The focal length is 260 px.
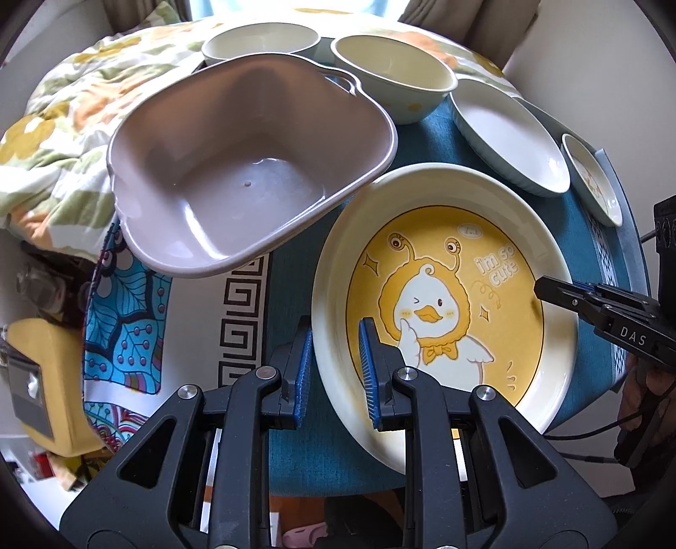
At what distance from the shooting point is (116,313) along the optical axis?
122 millimetres

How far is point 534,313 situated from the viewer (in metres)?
0.157

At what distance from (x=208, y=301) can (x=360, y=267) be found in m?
0.092

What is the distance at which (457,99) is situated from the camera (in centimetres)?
22.1

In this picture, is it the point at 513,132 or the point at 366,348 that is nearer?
the point at 366,348

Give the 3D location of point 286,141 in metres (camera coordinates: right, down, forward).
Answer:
(-0.039, -0.088, 0.180)

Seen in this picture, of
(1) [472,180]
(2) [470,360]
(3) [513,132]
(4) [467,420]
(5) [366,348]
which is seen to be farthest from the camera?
(3) [513,132]

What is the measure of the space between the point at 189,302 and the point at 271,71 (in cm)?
16.9

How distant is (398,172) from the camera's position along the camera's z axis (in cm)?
14.7

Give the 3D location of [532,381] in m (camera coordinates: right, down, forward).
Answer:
(0.143, 0.091, 0.135)

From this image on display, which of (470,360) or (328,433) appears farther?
(470,360)

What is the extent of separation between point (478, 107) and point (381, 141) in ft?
0.750

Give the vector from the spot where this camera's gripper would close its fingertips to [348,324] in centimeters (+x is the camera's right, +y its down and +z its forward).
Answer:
(0.6, 0.1, 0.7)

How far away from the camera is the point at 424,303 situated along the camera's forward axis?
0.152m

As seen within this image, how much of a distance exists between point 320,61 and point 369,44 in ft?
0.237

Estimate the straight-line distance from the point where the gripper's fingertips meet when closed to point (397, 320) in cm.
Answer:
3.8

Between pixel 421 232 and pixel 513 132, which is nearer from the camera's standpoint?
pixel 421 232

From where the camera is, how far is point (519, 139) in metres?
0.256

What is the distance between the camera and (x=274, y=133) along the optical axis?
182 mm

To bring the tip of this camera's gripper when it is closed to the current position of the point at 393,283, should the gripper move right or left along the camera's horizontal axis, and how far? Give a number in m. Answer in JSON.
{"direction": "right", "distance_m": 0.033}

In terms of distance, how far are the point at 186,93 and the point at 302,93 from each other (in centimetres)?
8.3

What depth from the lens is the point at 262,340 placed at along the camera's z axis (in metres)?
0.135

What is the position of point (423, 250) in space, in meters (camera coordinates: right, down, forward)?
(0.056, -0.005, 0.164)

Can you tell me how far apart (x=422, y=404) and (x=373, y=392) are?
0.057 ft

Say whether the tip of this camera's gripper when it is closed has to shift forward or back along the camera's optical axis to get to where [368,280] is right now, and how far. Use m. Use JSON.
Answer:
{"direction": "forward", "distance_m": 0.019}

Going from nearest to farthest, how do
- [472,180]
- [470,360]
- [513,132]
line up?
1. [470,360]
2. [472,180]
3. [513,132]

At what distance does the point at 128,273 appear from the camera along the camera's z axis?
13.2cm
